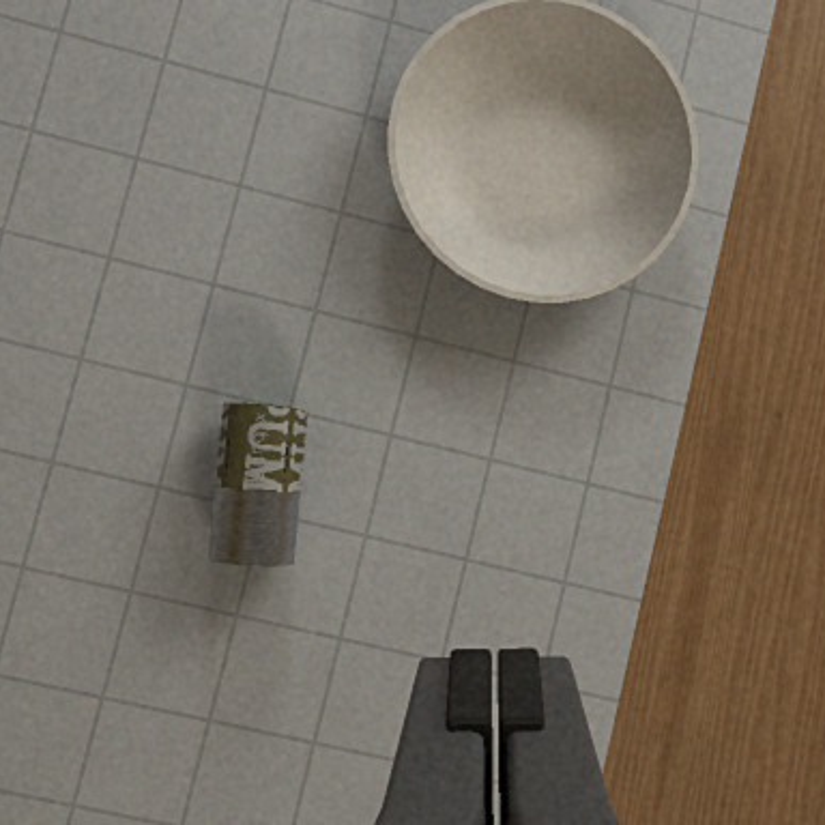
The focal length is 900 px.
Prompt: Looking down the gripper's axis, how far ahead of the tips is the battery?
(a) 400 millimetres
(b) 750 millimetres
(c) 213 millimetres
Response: c

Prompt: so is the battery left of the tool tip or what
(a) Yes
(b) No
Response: a

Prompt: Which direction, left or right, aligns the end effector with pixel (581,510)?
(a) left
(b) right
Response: b

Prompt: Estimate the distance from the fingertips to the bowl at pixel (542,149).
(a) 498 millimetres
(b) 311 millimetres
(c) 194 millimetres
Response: b

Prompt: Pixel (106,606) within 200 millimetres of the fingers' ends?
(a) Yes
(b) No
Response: b

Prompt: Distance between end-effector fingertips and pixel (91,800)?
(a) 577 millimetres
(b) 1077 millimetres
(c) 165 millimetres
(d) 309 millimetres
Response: d

